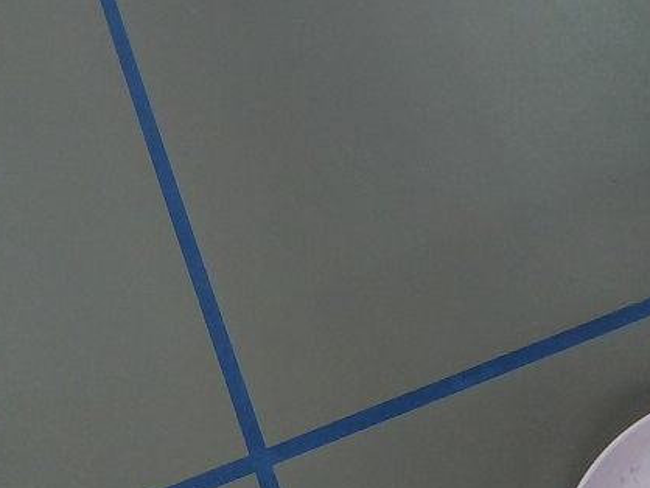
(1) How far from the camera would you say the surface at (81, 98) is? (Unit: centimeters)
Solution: 47.9 centimeters
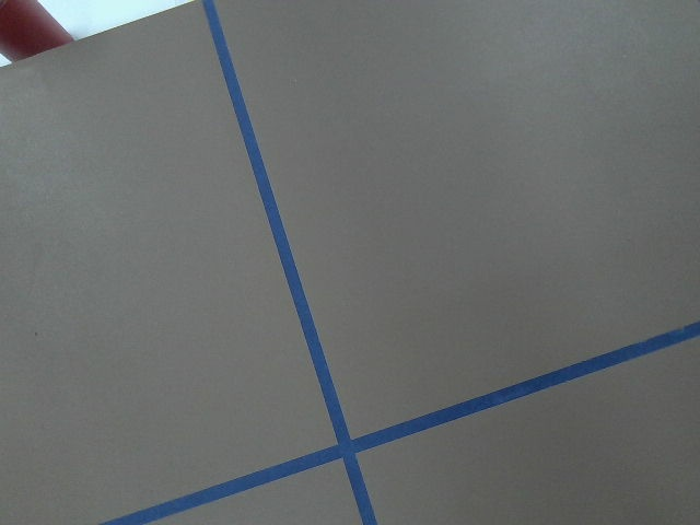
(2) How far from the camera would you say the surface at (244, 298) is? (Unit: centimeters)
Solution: 40.1 centimeters
